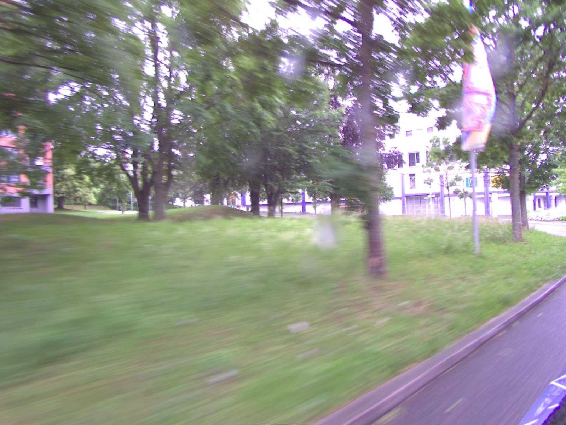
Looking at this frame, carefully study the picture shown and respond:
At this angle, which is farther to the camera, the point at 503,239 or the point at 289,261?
the point at 503,239

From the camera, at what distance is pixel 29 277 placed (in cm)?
575

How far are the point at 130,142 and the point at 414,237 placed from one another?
11332 mm

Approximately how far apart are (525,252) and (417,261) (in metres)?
4.06

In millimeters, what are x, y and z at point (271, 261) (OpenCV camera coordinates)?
(-255, 1000, 7505)

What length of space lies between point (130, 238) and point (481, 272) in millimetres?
7987

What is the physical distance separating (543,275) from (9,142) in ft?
81.6

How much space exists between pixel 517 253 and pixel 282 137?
1580 centimetres

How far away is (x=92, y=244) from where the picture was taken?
7.22m

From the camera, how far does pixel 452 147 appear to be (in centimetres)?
1511

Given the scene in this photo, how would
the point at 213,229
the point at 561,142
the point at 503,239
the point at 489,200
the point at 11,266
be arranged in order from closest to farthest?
the point at 11,266 < the point at 213,229 < the point at 503,239 < the point at 561,142 < the point at 489,200

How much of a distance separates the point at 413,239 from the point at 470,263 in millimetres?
1681

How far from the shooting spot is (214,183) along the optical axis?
36.2 m

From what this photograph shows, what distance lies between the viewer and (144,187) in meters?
25.4

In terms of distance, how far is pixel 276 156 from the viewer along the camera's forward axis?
27990mm

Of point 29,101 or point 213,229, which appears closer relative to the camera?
point 29,101

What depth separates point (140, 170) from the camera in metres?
24.9

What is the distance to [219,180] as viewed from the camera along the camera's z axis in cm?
4394

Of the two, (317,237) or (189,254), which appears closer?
(189,254)

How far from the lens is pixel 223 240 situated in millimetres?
9532

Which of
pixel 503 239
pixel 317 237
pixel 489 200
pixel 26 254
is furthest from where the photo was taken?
pixel 489 200

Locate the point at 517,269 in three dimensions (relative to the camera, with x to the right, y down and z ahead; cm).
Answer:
(496, 115, 748)

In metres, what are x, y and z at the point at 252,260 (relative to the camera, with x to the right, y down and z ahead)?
(-0.60, 0.90, 6.81)
